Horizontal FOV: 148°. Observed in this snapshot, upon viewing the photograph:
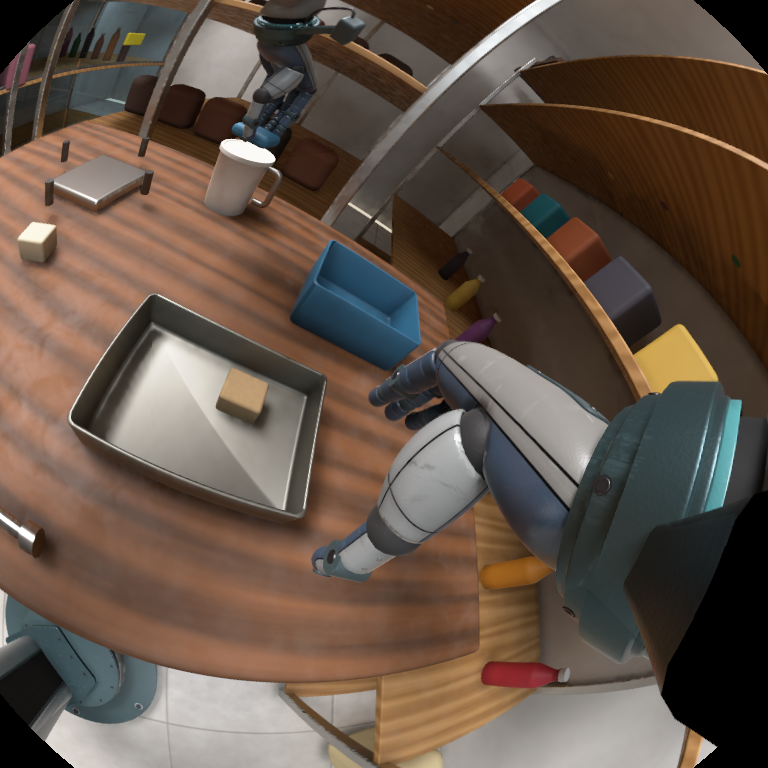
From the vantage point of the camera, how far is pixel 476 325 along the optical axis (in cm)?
113.7

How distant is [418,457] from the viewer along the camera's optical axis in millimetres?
84

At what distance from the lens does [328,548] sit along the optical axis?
118 mm

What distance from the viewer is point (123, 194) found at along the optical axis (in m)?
0.28

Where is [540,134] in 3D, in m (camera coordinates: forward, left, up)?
(1.057, -0.857, 1.366)

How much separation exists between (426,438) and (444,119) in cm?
342.7

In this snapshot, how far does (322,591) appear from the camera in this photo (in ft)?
0.79

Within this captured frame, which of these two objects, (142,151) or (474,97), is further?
(474,97)

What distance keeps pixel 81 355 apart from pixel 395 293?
1.573ft

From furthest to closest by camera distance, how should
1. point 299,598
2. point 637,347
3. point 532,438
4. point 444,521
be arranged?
1. point 637,347
2. point 299,598
3. point 444,521
4. point 532,438

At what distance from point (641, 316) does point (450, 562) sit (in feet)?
2.52

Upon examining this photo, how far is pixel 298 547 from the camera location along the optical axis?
255 mm

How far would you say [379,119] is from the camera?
7.095ft

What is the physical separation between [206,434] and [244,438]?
40 mm

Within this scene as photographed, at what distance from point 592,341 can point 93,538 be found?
143.8cm

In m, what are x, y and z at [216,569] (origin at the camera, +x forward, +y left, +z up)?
(0.196, 0.146, -0.162)

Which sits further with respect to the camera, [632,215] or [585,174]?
[585,174]

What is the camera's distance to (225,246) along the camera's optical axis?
38.8 centimetres

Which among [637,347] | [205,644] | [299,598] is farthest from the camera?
[637,347]

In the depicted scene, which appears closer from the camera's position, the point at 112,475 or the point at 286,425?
the point at 112,475

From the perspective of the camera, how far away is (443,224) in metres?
3.06

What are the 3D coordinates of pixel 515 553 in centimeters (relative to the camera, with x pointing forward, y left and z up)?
(80.2, -43.2, -55.7)

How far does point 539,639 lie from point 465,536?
0.81 meters
